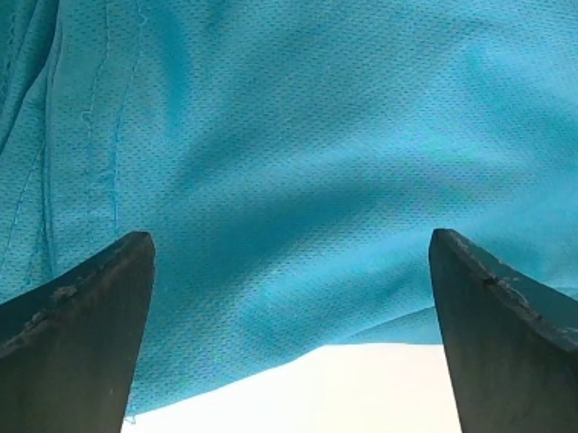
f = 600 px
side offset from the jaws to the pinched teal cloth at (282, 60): 0.2 cm to the left
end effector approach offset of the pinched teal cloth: 4.9 cm
